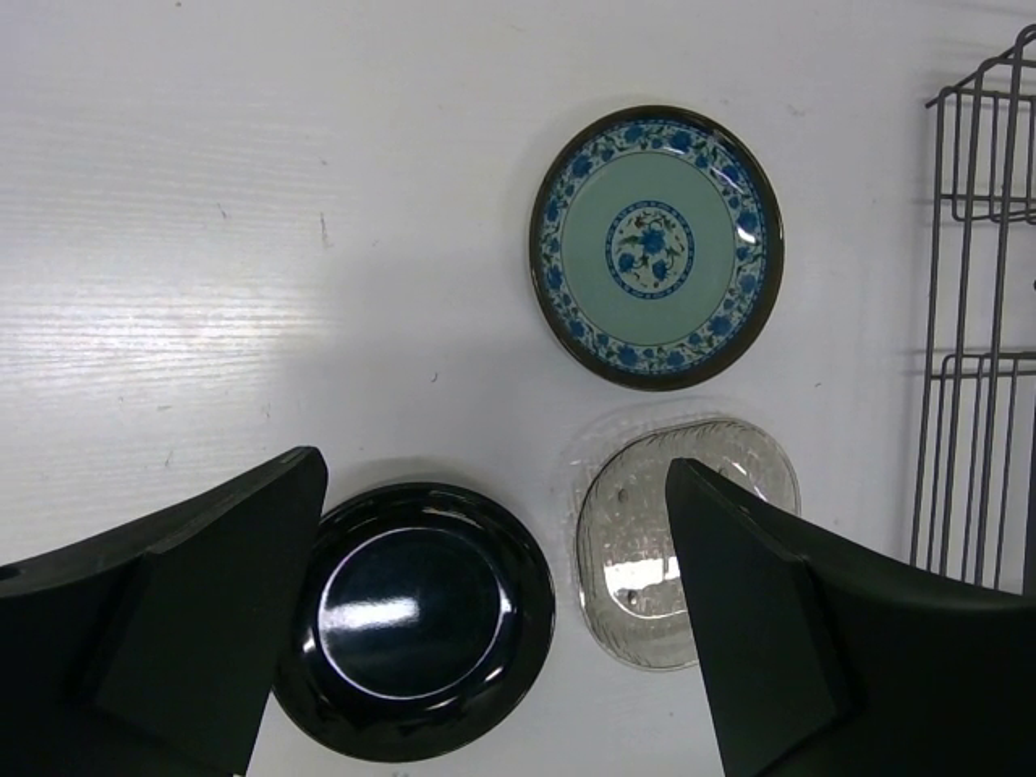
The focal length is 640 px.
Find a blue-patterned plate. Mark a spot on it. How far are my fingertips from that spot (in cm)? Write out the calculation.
Where the fingertips would meet: pixel (491, 465), depth ~ 14.9 cm
Blue-patterned plate: pixel (656, 242), depth ~ 35.1 cm
Ahead = object depth - fingertip depth = 35.1 - 14.9 = 20.2 cm
Right of the fingertips ~ 8.3 cm
Down from the fingertips ~ -10.1 cm
Distance = sqrt(ahead**2 + right**2 + down**2) = sqrt(20.2**2 + 8.3**2 + (-10.1)**2) = 24.1 cm
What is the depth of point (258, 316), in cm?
30.5
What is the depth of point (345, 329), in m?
0.316
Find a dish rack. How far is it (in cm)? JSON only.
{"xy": [973, 534], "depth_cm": 43.7}
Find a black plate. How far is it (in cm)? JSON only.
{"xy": [423, 630], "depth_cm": 33.5}
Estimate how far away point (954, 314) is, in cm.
41.4
